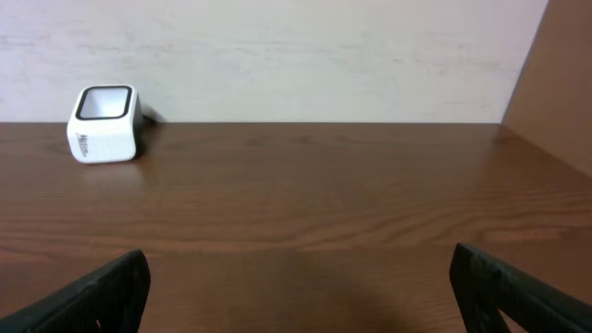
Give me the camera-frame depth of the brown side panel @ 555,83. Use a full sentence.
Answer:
The depth of the brown side panel @ 555,83 is 53.2 cm.
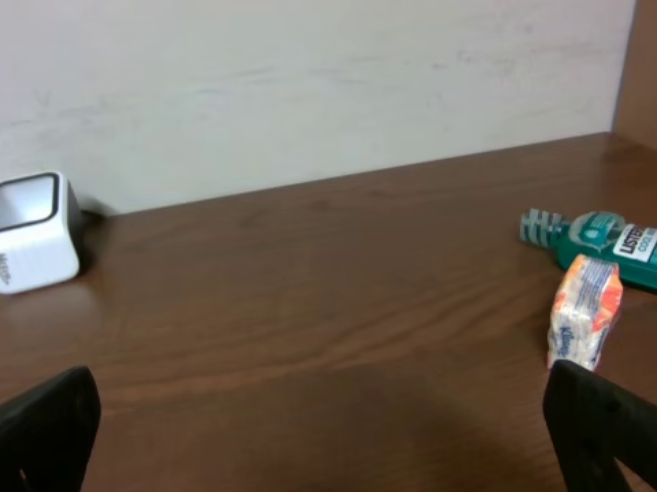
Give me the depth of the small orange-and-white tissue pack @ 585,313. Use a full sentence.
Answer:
The depth of the small orange-and-white tissue pack @ 585,313 is 28.1 cm.
